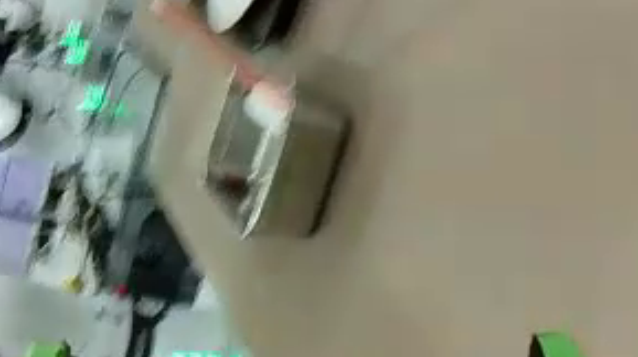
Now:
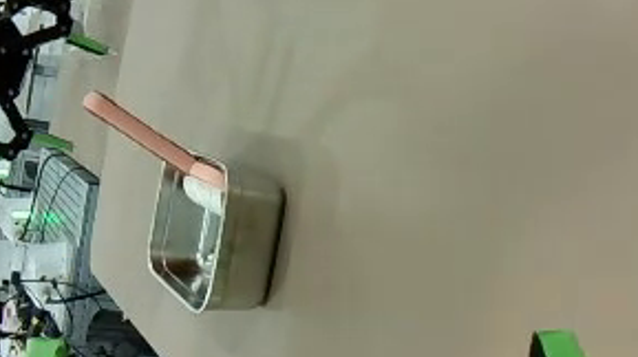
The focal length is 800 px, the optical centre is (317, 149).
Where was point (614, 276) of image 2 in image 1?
out of view
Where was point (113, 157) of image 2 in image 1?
[183, 63]
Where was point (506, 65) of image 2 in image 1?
[600, 20]
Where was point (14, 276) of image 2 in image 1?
[75, 166]
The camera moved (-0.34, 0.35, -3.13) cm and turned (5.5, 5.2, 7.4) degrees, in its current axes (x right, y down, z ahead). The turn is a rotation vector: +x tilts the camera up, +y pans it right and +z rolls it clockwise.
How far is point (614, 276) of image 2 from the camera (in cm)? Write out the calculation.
In image 1: out of view, so can't triangulate
Estimated depth ≈ 34.6 cm
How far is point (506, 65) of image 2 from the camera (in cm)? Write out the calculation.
In image 1: (600, 20)
Lens distortion: too large to triangulate
Estimated depth ≈ 43.9 cm
